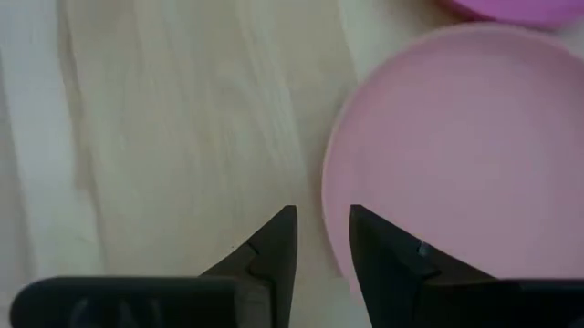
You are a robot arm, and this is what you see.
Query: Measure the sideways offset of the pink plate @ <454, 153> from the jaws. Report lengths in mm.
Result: 94 mm right
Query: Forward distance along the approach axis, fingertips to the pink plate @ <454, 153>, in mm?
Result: about 86 mm
